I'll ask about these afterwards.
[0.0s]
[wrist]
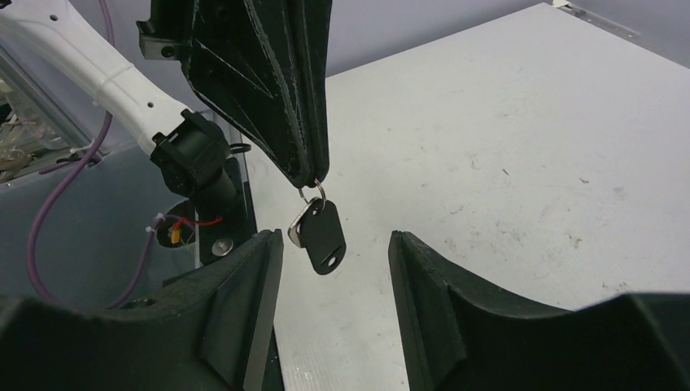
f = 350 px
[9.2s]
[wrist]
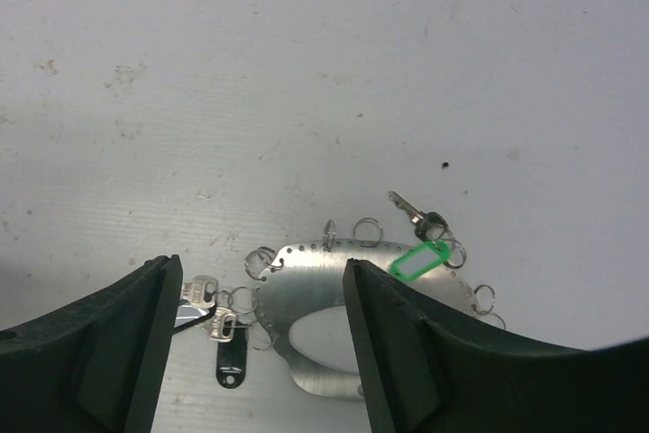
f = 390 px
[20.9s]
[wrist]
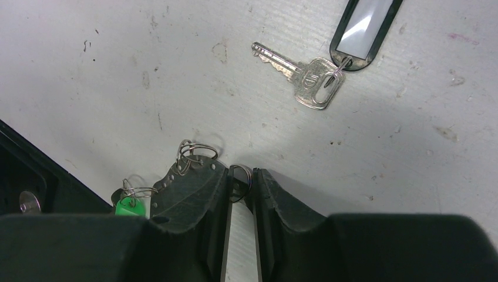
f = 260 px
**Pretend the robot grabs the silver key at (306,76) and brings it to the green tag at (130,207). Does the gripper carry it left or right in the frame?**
left

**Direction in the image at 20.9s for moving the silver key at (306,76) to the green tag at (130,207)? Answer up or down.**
down

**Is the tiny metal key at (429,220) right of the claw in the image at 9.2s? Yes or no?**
yes

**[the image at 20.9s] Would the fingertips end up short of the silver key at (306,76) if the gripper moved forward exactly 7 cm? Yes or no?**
no

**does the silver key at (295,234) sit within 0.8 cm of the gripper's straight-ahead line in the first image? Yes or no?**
no

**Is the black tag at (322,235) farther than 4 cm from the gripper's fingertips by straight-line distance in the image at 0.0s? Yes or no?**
no

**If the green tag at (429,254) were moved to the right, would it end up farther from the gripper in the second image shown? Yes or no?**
yes

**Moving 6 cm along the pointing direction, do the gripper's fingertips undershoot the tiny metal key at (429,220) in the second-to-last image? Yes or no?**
yes

